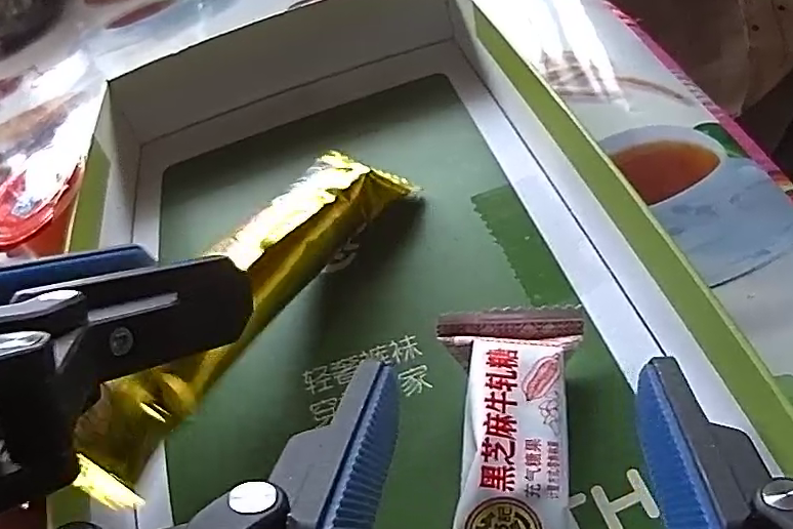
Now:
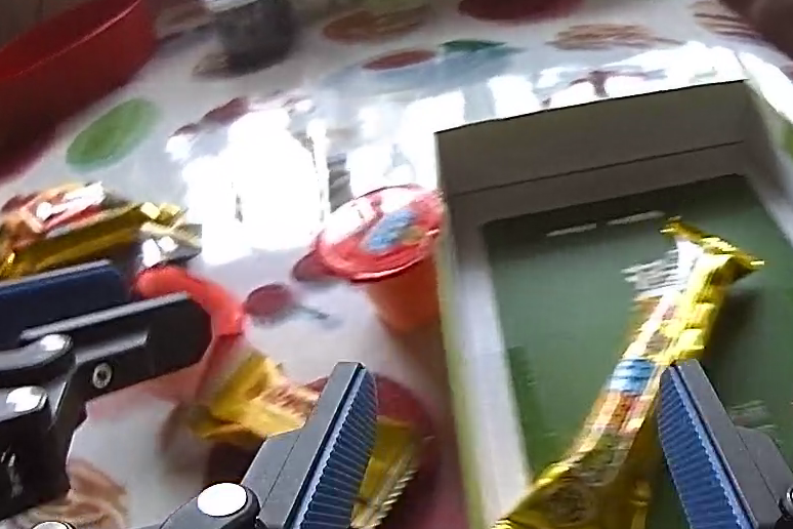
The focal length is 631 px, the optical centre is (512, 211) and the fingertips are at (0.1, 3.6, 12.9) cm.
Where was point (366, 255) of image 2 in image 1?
[13, 221]
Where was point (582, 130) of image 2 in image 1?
[262, 52]
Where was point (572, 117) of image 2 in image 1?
[246, 39]
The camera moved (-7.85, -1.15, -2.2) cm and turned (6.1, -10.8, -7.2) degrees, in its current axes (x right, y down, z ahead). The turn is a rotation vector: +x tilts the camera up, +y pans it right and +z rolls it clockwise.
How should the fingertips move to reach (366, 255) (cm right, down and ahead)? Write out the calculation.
Same point in image 1: (13, 221)
Lens distortion: too large to triangulate
Depth ≈ 20.3 cm
Right of the camera = (x − centre x) × depth / focal length = (366 − 512) × 20.3 / 631 = -4.7 cm
Down from the camera = (y − centre y) × depth / focal length = (255 − 211) × 20.3 / 631 = 1.4 cm
From the fingertips = (right, down, depth) − fingertips = (-4.7, 1.4, 20.3) − (0.1, 3.6, 12.9) = (-4.8, -2.2, 7.4) cm
Is that point where the fingertips would close? no
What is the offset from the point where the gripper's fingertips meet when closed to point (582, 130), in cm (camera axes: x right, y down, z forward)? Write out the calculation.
Same point in image 1: (262, 52)
Lens distortion: too large to triangulate
Depth ≈ 27.7 cm
Right of the camera = (x − centre x) × depth / focal length = (582 − 512) × 27.7 / 631 = 3.1 cm
Down from the camera = (y − centre y) × depth / focal length = (130 − 211) × 27.7 / 631 = -3.6 cm
From the fingertips = (right, down, depth) − fingertips = (3.1, -3.6, 27.7) − (0.1, 3.6, 12.9) = (3.0, -7.2, 14.8) cm
Is that point where the fingertips would close? no
